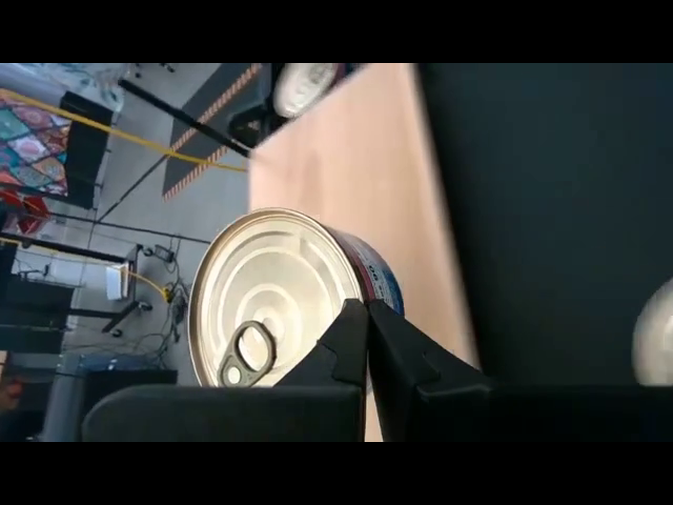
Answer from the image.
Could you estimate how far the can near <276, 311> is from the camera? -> 0.13m
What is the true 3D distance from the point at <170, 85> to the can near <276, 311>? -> 4.16m
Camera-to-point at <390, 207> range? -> 0.23m
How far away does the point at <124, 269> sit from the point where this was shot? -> 2.63m
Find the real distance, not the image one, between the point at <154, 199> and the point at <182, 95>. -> 1.04m
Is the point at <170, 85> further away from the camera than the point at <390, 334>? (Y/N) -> Y
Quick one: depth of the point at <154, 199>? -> 3.01m
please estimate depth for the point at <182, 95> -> 3.19m
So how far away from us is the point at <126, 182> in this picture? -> 3.66m
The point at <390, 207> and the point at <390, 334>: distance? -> 0.16m
